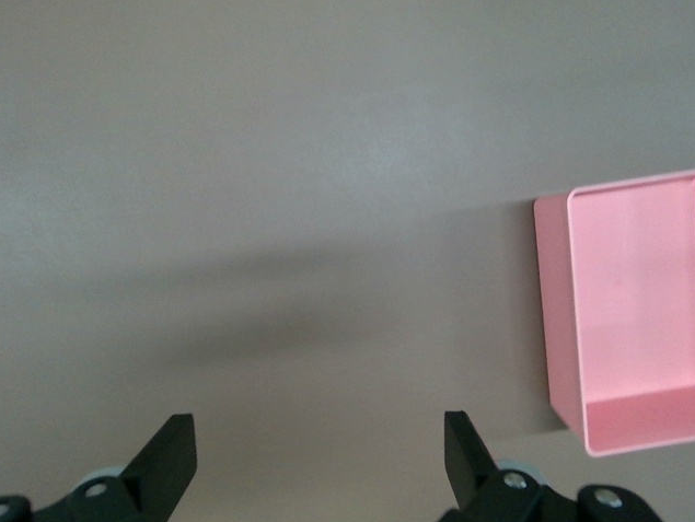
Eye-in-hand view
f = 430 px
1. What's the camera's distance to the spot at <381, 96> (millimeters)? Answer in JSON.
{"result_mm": 533}
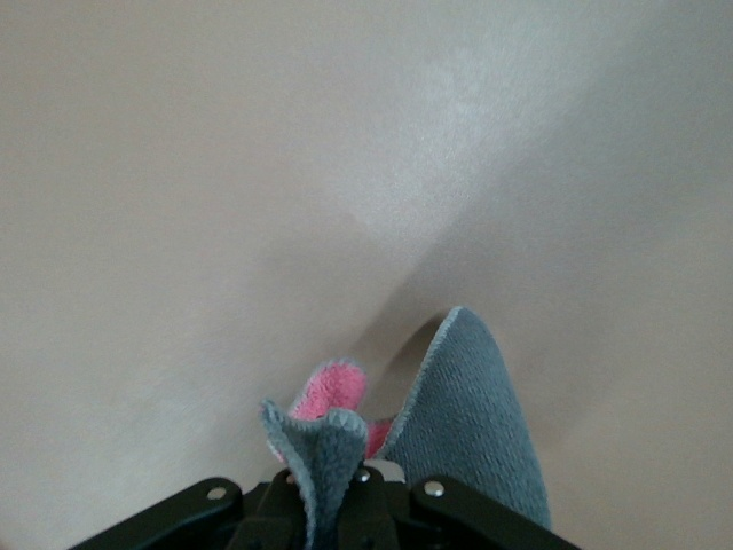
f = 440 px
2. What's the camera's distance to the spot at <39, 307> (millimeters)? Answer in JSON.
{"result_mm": 260}
